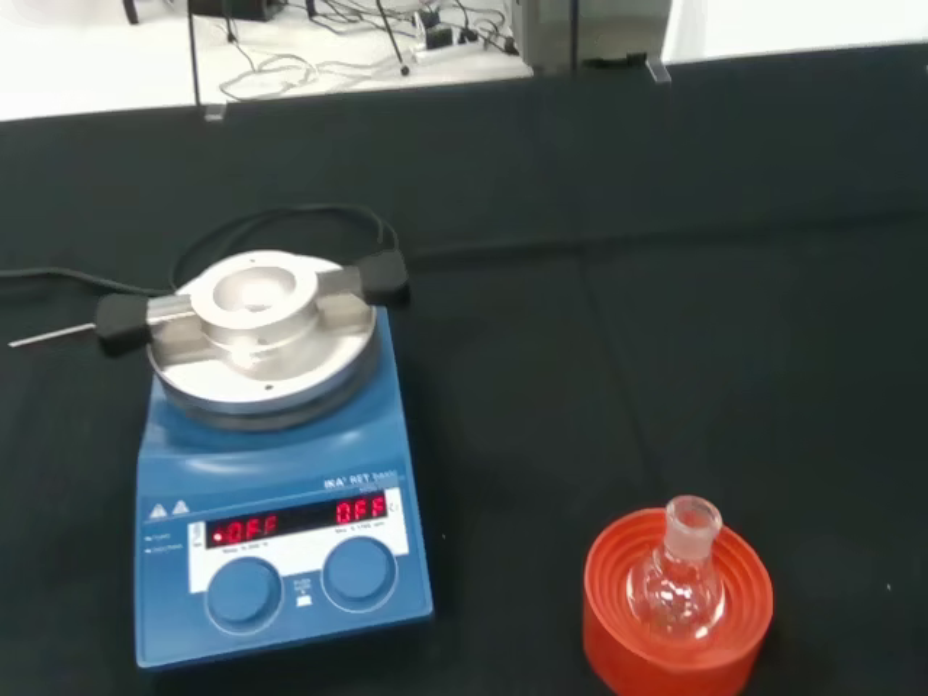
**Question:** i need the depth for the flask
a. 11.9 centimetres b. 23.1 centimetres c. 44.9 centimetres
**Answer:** c

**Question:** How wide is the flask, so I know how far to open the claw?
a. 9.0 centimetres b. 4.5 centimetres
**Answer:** b

